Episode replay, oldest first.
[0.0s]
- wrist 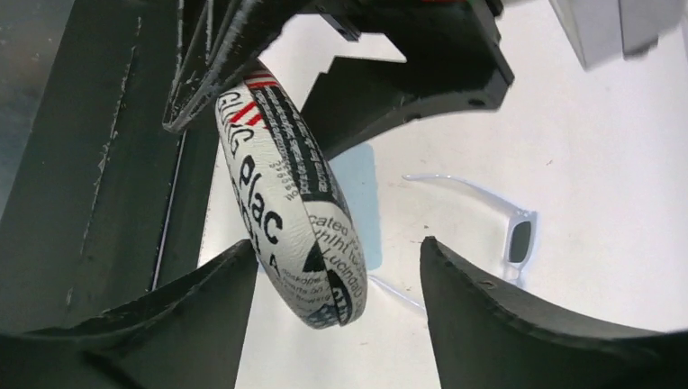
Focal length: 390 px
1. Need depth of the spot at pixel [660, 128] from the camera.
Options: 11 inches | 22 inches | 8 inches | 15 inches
22 inches
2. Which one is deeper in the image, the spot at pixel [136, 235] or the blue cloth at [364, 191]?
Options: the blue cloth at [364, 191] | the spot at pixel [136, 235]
the blue cloth at [364, 191]
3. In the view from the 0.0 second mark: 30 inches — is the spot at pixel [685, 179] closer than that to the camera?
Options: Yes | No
Yes
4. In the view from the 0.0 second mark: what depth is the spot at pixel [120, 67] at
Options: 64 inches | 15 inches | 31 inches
15 inches
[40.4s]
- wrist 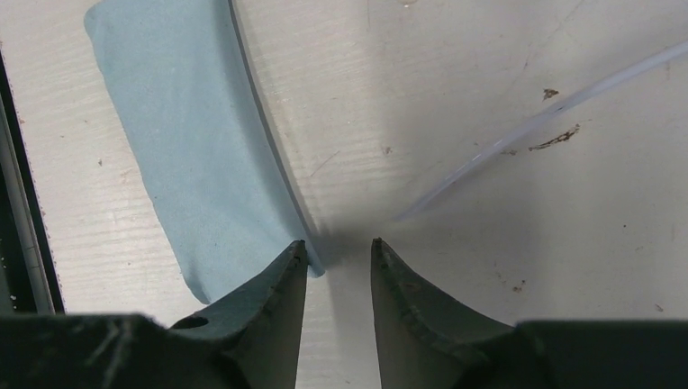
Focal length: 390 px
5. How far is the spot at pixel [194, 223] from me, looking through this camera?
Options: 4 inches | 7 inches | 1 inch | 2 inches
7 inches
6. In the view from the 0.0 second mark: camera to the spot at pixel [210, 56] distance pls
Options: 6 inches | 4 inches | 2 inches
6 inches
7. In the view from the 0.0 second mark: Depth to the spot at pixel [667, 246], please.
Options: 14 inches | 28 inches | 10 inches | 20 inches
20 inches
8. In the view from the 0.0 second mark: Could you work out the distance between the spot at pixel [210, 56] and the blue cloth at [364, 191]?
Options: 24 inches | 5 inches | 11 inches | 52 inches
11 inches
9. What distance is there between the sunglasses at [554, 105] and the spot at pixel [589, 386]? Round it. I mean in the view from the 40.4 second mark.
5 inches
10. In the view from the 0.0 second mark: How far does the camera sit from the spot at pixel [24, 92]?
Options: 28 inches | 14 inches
14 inches
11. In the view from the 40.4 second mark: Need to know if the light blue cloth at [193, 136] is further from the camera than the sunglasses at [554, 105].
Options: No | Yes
Yes
